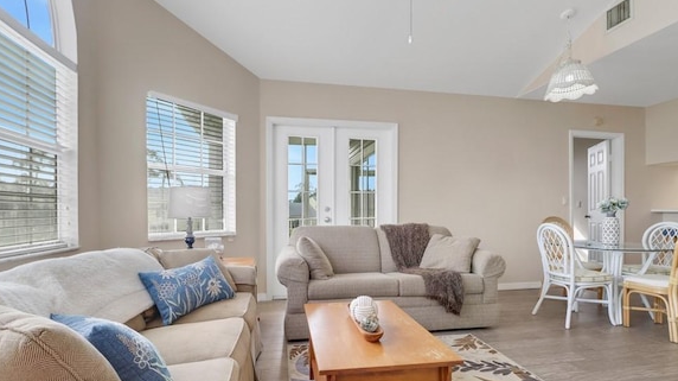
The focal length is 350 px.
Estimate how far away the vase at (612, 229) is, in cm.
354.8
